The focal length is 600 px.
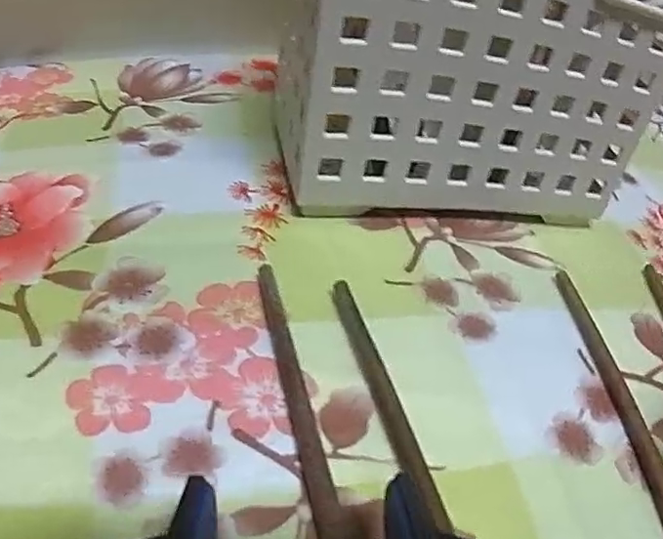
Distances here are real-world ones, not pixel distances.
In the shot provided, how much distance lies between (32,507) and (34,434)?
0.02 meters

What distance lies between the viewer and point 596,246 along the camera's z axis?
0.830 ft

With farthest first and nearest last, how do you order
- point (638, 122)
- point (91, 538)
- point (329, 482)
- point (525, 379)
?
point (638, 122)
point (525, 379)
point (329, 482)
point (91, 538)

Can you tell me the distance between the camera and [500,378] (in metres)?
0.18

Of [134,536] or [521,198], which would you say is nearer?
[134,536]

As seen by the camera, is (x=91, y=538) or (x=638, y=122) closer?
(x=91, y=538)

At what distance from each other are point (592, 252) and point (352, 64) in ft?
0.45

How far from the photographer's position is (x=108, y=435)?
0.15 metres

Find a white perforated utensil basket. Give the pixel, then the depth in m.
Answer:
(480, 65), 0.195 m

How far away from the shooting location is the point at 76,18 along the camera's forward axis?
0.993ft

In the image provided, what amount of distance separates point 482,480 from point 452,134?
12.3 cm

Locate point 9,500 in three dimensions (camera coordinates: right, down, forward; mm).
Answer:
(-82, 57, 128)

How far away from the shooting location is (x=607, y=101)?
0.21 metres

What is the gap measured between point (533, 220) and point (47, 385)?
206 millimetres

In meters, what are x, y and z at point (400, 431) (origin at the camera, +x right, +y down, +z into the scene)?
(0.019, 0.044, 0.161)

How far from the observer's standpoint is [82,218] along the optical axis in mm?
214

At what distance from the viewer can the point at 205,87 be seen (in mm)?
306

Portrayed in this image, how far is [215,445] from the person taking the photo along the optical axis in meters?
0.15
